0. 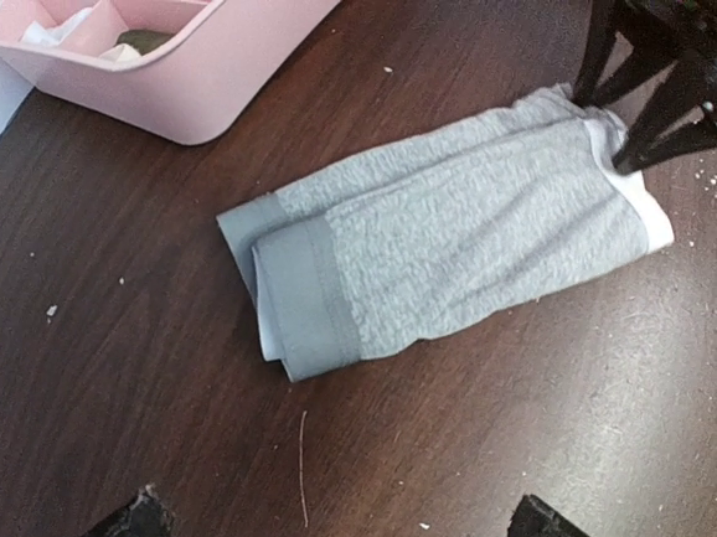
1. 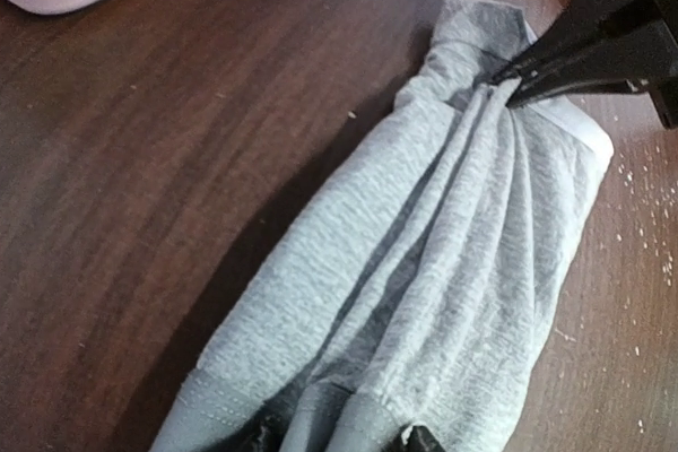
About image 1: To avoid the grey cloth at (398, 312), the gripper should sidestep left.
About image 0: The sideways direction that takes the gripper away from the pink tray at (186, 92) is right.
